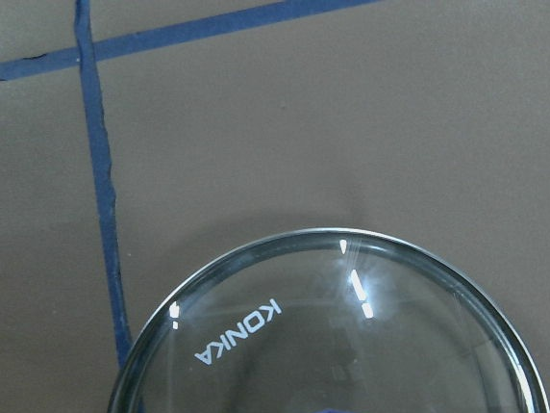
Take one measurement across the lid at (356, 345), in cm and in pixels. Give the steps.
Physical span ≈ 16.3 cm
Opposite edges: (135, 345), (522, 345)
Span in the image = 522 - 135 = 387 px
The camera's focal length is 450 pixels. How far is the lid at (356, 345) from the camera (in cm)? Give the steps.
Depth = focal length * physical span / span in the image = 450 * 16.3 / 387 = 19.0 cm
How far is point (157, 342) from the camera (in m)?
0.196
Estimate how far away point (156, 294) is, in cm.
21.2
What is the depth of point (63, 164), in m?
0.218
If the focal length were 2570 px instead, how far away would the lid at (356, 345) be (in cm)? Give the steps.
Depth = focal length * physical span / span in the image = 2570 * 16.3 / 387 = 108.2 cm
